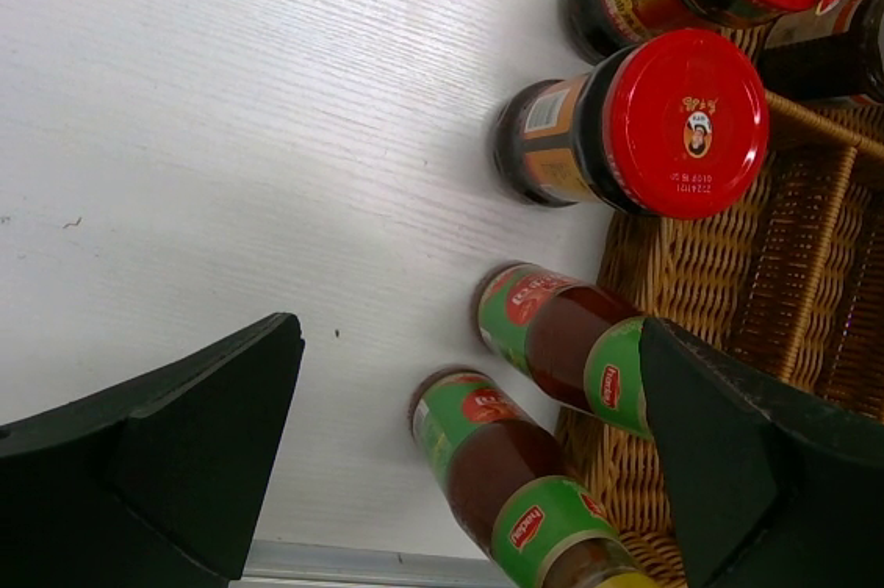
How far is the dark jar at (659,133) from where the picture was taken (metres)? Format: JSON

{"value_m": 0.208}

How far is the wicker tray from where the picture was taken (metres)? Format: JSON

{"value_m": 0.339}

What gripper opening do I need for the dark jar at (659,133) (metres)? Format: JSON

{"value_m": 0.058}

